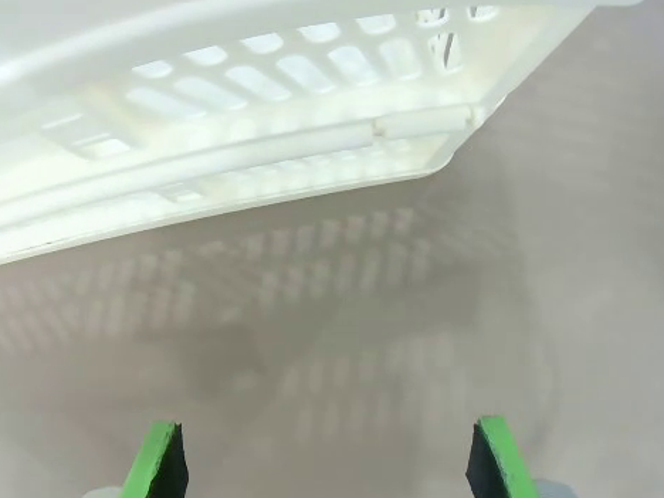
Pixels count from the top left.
camera range to point column 427, row 159: 8.0 inches.
point-to-point distance point column 427, row 159–point column 172, row 112: 4.6 inches.
camera-to-point column 169, row 61 distance: 3.5 inches.
viewer distance to point column 111, row 100: 3.8 inches.
viewer distance to point column 53, row 264: 8.8 inches.
nearest to cam (point column 351, row 246|point column 172, row 112): Point column 172, row 112.
3D distance between point column 53, row 264 and point column 169, row 61: 6.9 inches.
